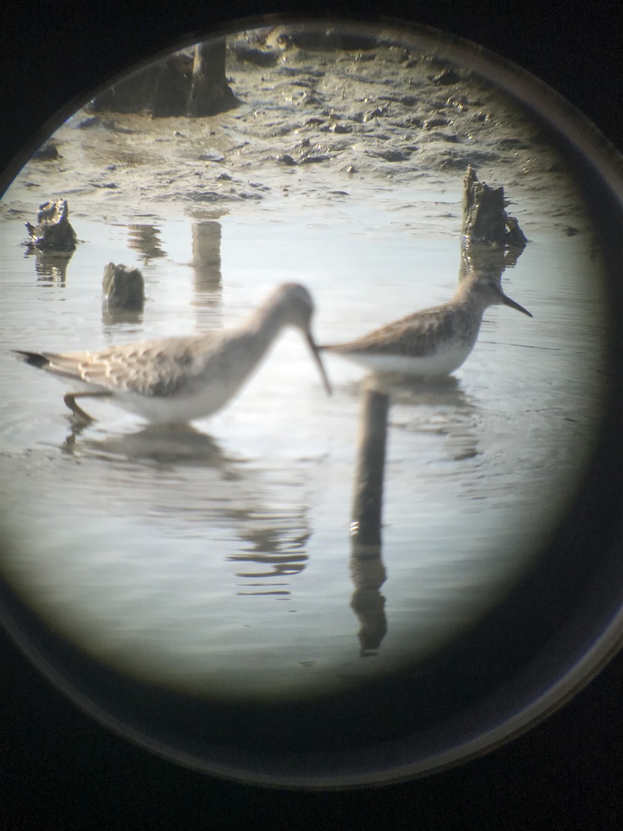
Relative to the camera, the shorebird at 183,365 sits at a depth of 60.7 centimeters.
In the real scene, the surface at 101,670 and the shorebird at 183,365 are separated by 19.6 centimeters, point to point.
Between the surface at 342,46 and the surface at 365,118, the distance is 4.3 centimeters.
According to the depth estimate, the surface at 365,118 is 60.9 centimeters from the camera.
